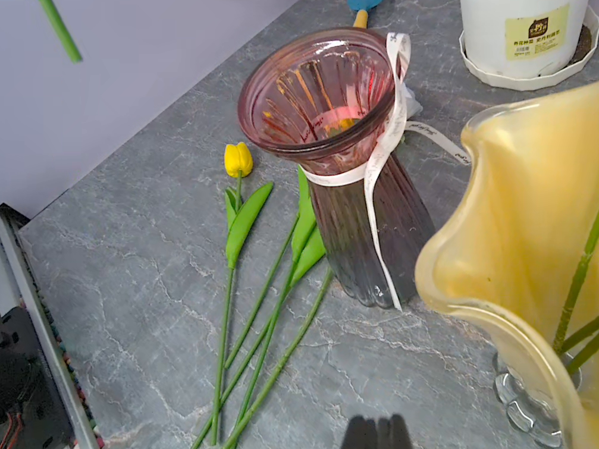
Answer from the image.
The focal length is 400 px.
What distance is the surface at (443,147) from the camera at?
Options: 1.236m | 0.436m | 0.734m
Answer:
0.436m
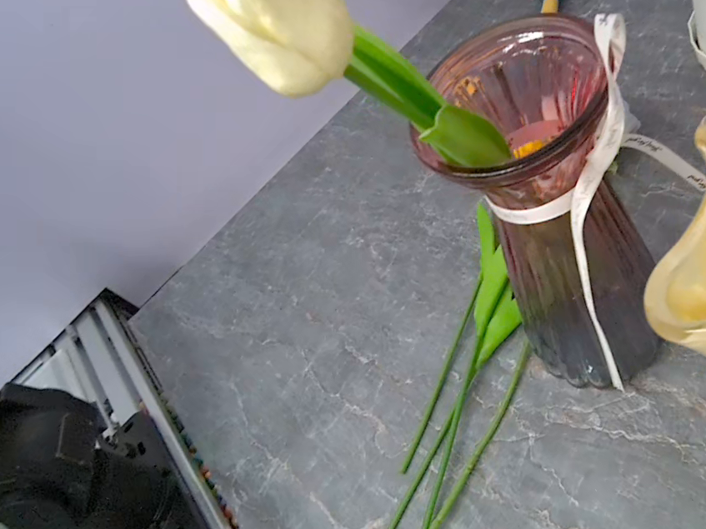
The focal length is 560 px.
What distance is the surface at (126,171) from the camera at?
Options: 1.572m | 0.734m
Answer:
0.734m
